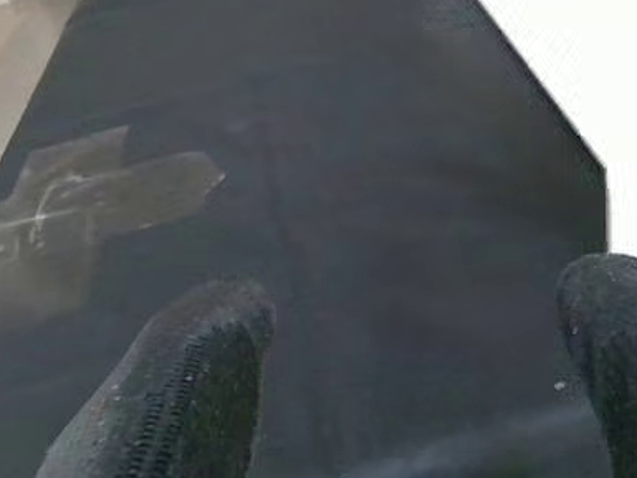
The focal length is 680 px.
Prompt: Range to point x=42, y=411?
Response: 0.278 m

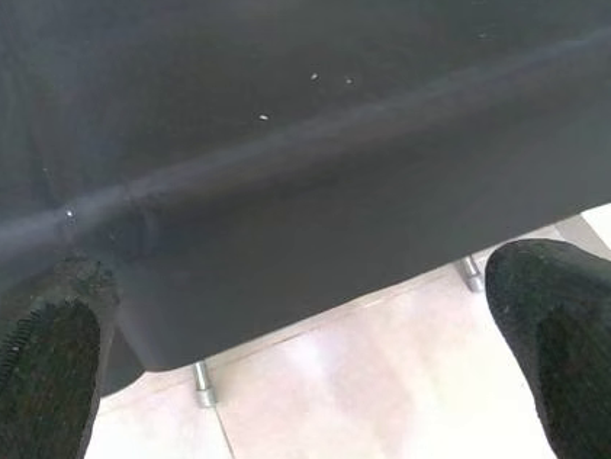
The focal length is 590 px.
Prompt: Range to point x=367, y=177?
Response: 0.218 m

